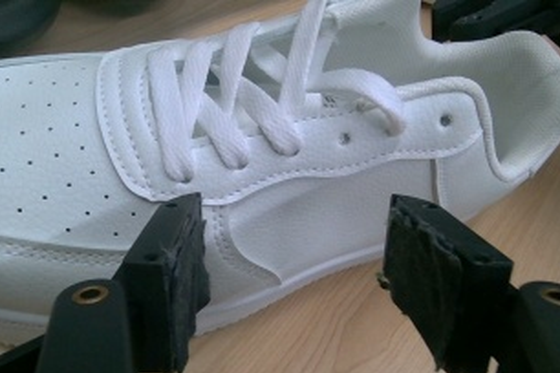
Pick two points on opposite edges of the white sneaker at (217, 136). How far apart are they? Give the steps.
Actual size: about 10.1 cm
Edges: (200, 41), (250, 313)
Size in pixels = sqrt((250 - 200)^2 + (313 - 41)^2) = 277 px
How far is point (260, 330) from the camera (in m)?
0.17
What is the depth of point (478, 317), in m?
0.07
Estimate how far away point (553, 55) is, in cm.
16.1
